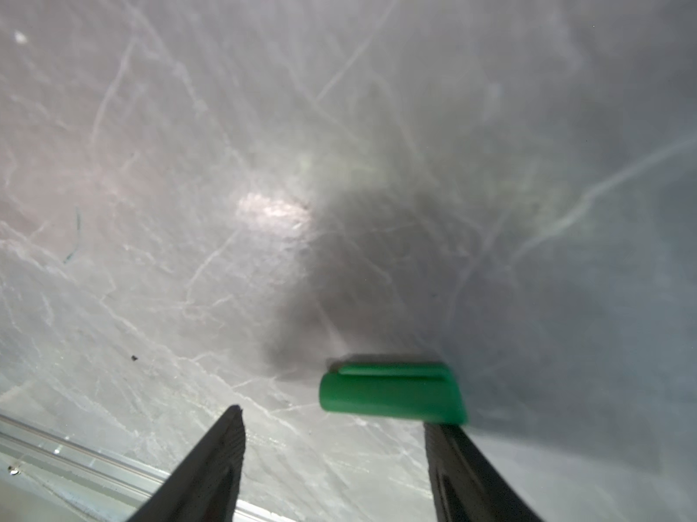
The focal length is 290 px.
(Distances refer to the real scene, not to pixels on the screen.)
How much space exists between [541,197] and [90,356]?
0.179m

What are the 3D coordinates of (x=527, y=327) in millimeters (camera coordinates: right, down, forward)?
(45, 16, 77)

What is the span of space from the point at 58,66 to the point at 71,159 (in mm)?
23

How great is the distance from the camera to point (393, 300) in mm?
82

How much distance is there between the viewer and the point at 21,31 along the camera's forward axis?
0.221 ft

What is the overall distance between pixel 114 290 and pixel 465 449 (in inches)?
4.88

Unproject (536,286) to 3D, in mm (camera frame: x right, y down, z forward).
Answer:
(44, 5, 71)

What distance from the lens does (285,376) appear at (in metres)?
0.106

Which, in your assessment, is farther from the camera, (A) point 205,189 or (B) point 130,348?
(B) point 130,348

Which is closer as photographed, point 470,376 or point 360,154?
point 360,154

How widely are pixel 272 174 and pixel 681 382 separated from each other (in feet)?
0.361

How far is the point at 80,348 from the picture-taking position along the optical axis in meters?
0.128

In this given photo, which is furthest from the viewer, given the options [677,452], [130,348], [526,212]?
[130,348]

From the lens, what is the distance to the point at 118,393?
139mm

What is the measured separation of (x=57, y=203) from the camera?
91mm

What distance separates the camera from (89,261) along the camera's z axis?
100mm

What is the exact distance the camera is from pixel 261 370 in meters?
0.108

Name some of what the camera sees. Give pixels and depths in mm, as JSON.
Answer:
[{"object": "short green pen cap", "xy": [392, 393], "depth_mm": 89}]
